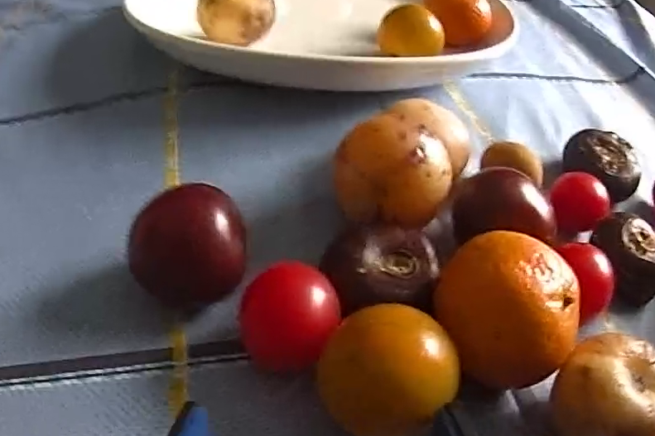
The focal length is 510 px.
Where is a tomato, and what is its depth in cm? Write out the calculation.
Pixel: (288, 315)
Endpoints: (256, 364), (316, 267)
Span in pixels = sqrt((316 - 256)^2 + (364 - 267)^2) = 114 px
Actual span ≈ 3.3 cm
Depth = focal length * actual span / span in pixels = 510 * 3.3 / 114 = 14.8 cm
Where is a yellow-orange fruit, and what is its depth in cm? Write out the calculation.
Pixel: (387, 373)
Endpoints: (341, 427), (433, 319)
Span in pixels = sqrt((433 - 341)^2 + (427 - 319)^2) = 142 px
Actual span ≈ 3.7 cm
Depth = focal length * actual span / span in pixels = 510 * 3.7 / 142 = 13.3 cm
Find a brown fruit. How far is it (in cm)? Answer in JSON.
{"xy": [615, 402], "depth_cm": 12.0}
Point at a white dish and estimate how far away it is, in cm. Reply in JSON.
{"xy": [485, 55], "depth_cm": 23.4}
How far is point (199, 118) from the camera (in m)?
0.239
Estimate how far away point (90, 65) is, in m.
0.276
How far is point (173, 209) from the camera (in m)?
0.149
